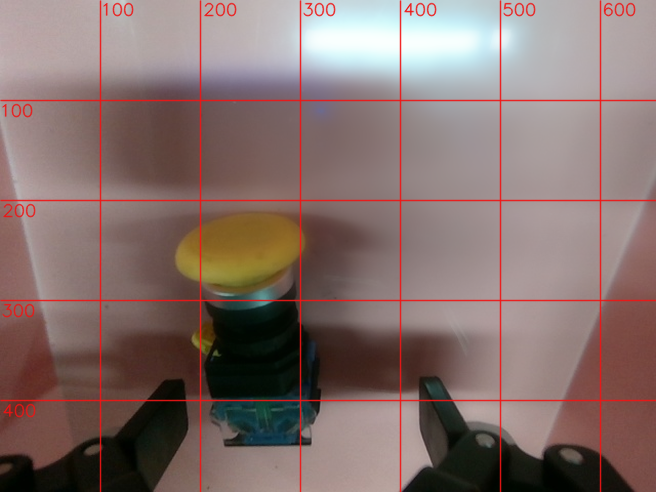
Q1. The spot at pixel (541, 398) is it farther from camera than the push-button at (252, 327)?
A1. Yep

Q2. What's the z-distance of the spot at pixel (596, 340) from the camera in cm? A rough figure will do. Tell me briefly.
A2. I'd estimate 15 centimeters.

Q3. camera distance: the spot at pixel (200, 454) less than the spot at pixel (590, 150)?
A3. Nope

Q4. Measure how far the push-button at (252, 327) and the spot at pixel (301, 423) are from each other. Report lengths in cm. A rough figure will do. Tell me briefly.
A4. I'd say 4 centimeters.

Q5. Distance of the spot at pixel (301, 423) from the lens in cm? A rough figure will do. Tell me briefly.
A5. I'd say 14 centimeters.

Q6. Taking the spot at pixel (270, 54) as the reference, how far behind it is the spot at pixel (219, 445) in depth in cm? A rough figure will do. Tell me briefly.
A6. Roughly 7 centimeters farther from the camera.

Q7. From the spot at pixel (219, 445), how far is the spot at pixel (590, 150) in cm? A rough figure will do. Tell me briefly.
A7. It comes to 19 centimeters.

